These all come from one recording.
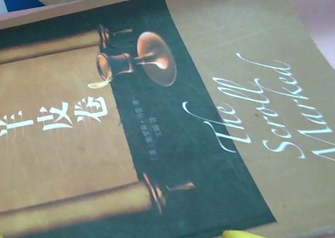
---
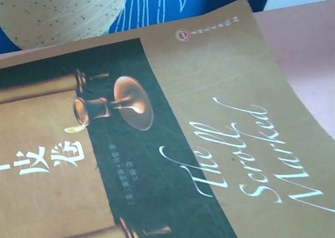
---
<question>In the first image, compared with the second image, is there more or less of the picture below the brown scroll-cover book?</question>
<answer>More.</answer>
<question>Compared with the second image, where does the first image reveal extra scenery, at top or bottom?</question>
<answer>Bottom.</answer>
